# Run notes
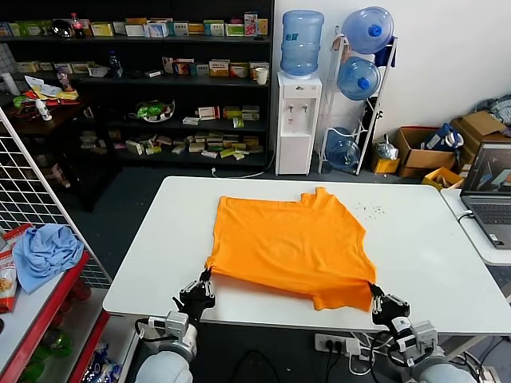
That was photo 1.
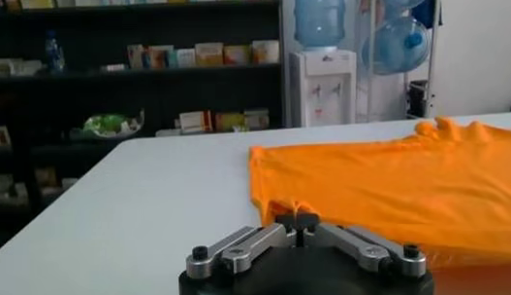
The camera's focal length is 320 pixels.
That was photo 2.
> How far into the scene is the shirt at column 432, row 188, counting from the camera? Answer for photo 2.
0.42 m
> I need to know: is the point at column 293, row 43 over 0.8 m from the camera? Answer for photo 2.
Yes
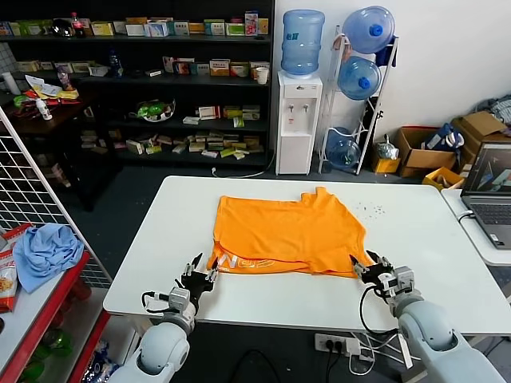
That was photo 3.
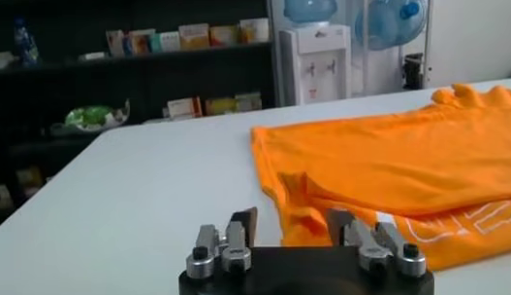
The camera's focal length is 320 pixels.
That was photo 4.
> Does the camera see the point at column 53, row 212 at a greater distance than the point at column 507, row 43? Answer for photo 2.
No
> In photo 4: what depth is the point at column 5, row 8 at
1.68 m
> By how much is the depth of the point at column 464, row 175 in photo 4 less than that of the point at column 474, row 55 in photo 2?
1.62 m
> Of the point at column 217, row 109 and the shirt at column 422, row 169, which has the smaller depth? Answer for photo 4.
The shirt at column 422, row 169
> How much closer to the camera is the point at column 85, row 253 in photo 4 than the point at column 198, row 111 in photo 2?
1.68 m
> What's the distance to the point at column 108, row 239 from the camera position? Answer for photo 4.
0.32 m
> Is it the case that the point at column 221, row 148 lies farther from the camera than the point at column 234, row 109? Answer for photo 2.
No
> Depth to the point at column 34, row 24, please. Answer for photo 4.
1.72 m
